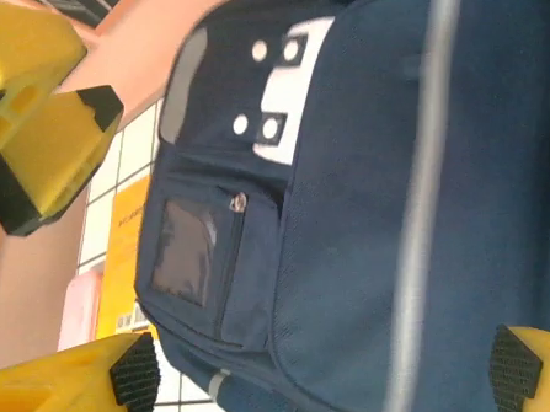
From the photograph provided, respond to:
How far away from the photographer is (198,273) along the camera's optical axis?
392 mm

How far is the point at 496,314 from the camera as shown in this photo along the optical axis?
22.1 cm

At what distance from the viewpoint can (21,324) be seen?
2.405ft

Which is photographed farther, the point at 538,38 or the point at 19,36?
the point at 538,38

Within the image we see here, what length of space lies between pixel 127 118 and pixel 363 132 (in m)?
0.570

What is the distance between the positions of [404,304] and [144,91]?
1.973ft

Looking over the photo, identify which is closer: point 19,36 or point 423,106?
point 19,36

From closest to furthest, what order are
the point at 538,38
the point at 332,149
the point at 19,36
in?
the point at 19,36 < the point at 538,38 < the point at 332,149

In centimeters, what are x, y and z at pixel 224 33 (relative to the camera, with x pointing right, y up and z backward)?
(-4.5, 15.4, -43.0)

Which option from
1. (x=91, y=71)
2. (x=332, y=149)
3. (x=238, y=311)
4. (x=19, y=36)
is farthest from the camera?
(x=91, y=71)

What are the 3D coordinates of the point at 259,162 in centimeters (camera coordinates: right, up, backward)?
(-1.1, 3.2, -35.8)

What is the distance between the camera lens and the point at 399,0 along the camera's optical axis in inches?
11.14

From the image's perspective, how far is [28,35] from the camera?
0.490ft

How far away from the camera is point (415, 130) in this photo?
0.254 meters

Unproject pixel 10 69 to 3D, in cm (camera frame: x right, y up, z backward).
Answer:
(-7.4, 3.8, -13.9)

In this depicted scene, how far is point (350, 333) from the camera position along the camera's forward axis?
26.9 cm

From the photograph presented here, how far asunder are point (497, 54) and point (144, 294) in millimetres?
340

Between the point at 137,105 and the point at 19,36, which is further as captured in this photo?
the point at 137,105

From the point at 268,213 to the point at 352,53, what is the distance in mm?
121

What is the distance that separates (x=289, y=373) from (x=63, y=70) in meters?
0.215

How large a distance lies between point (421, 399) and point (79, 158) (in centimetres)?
19.7

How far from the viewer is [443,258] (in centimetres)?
23.4

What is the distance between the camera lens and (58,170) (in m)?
0.222
